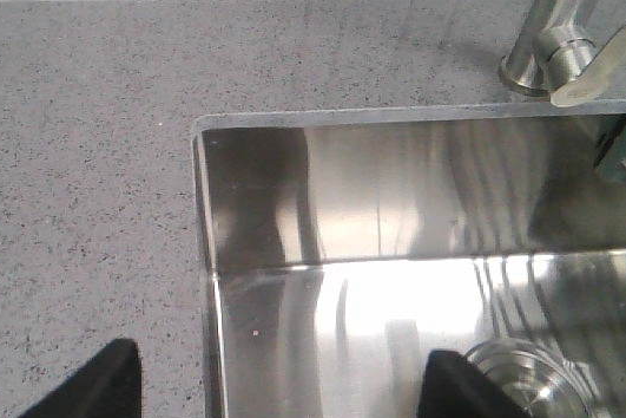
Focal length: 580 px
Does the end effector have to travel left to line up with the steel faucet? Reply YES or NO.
NO
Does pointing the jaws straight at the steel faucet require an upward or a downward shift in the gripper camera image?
up
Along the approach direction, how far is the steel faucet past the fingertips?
~34.2 cm
